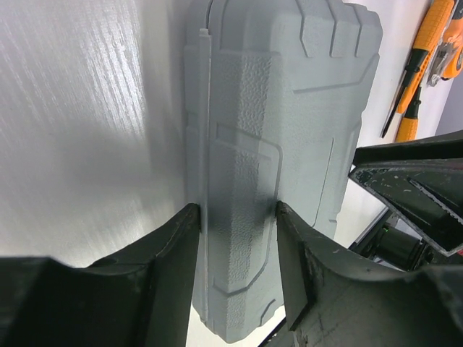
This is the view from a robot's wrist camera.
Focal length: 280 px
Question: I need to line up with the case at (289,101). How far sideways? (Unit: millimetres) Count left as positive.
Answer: -23

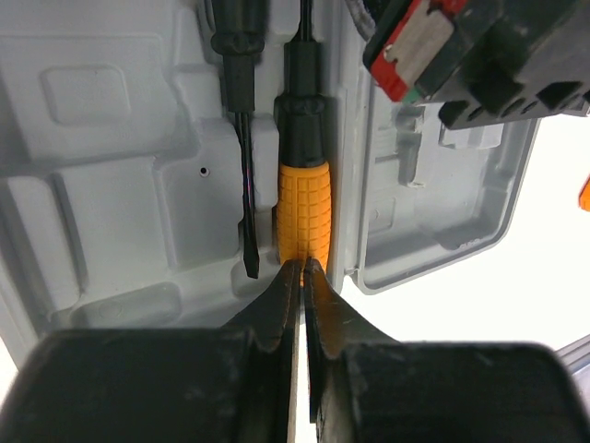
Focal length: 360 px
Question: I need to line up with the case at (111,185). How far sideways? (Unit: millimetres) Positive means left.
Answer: 66

